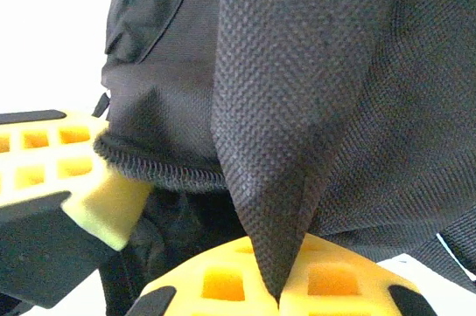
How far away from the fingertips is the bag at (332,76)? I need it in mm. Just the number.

55

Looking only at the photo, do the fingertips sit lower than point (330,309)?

no

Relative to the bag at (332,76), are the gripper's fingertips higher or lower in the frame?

lower

